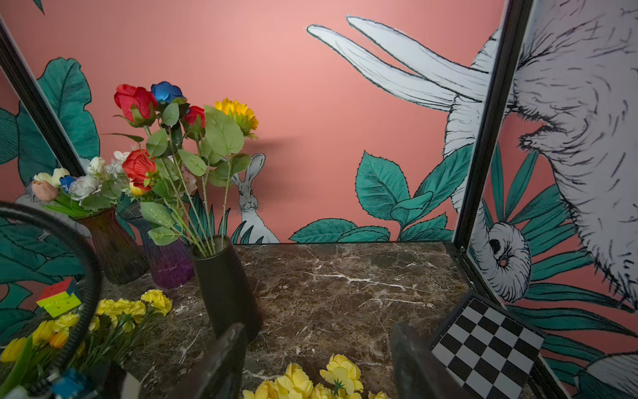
The sideways and vertical offset from the gripper's axis to the red roses seen at (135, 98) is 30 cm left and 7 cm up.
The camera's distance to the red roses seen at (135, 98) comes out to 36 cm.
